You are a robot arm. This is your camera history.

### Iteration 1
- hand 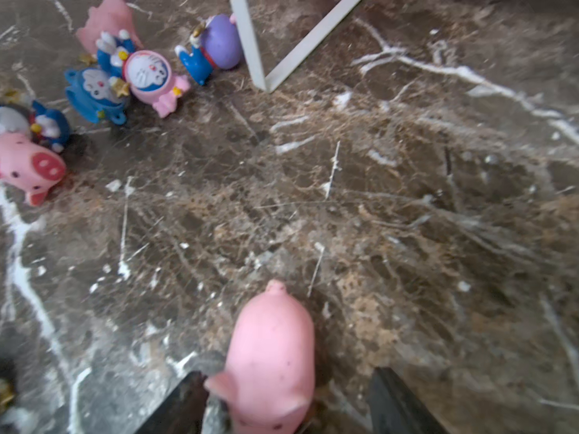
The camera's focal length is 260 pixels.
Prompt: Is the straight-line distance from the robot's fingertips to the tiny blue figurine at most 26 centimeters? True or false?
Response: true

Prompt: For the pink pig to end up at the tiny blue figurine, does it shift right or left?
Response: left

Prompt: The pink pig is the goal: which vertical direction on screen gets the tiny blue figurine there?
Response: down

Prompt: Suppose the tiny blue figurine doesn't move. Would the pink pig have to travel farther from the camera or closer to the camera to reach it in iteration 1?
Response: farther


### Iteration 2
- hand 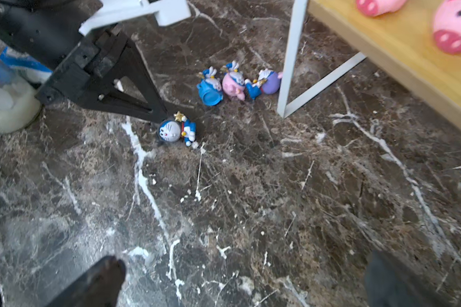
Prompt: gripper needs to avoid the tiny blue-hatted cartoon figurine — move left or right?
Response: right

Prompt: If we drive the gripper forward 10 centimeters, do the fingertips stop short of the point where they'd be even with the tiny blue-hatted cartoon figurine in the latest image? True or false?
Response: true

